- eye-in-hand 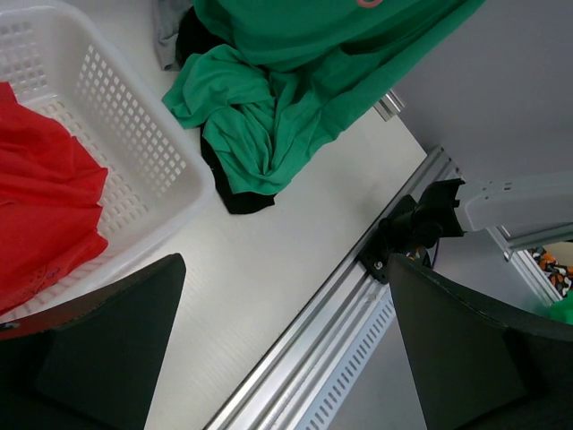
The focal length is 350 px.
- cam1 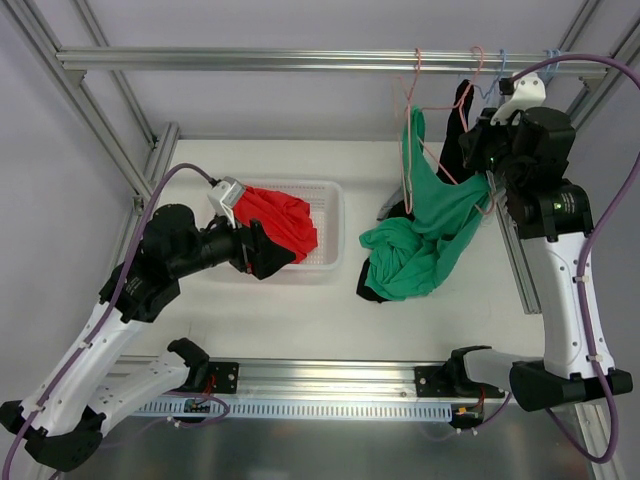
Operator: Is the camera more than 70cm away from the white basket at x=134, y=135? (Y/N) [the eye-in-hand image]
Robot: N
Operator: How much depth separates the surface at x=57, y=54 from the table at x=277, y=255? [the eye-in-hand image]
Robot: 12.9cm
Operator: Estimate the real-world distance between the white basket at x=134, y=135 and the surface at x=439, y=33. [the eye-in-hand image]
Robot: 36.7cm
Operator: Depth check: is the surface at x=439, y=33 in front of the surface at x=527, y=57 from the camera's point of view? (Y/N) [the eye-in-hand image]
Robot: Y
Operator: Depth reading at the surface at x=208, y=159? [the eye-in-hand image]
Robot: 50.0cm
